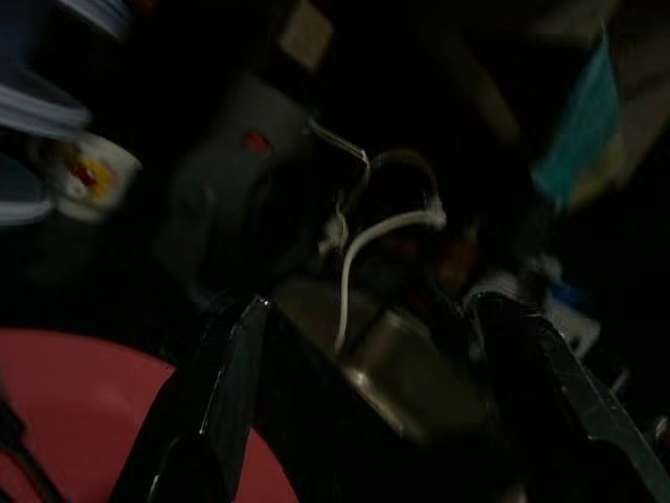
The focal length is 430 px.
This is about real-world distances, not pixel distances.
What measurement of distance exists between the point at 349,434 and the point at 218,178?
0.28m

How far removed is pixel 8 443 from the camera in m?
0.18

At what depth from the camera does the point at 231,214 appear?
44.4cm

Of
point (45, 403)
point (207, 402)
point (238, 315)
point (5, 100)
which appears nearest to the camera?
point (207, 402)

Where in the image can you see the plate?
(73, 420)

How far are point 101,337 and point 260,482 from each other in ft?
0.50

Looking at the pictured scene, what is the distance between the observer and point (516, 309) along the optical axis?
93 mm

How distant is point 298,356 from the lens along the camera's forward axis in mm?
436

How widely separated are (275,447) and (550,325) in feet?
0.82

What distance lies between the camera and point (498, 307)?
0.322 feet

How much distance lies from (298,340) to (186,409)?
41.8cm

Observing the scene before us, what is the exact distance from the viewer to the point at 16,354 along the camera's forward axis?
0.23m

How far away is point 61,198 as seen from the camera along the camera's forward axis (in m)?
0.45

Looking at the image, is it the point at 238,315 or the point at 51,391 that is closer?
the point at 238,315

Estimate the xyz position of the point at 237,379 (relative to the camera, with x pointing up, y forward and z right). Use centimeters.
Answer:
(-2.5, 8.0, -1.9)

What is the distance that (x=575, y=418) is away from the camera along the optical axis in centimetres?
6.5

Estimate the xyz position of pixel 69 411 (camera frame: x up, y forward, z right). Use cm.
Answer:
(-8.5, 21.8, -14.0)

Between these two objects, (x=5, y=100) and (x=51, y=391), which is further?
(x=5, y=100)
